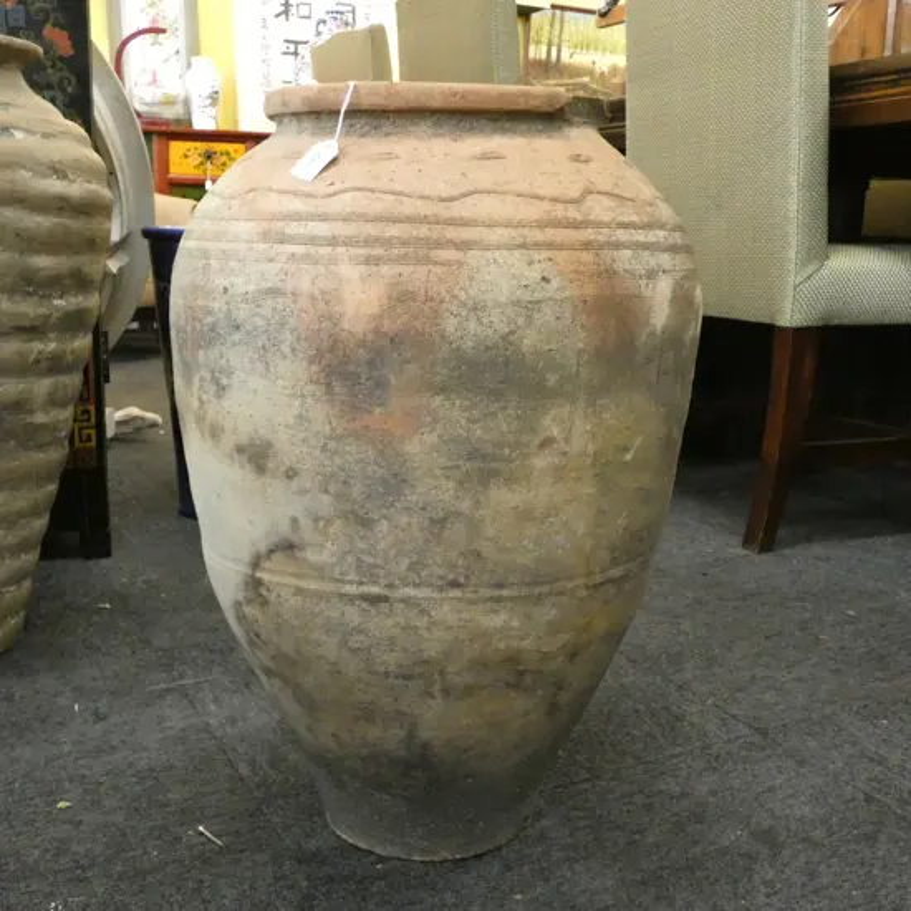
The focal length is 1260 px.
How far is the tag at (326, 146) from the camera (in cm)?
84.6
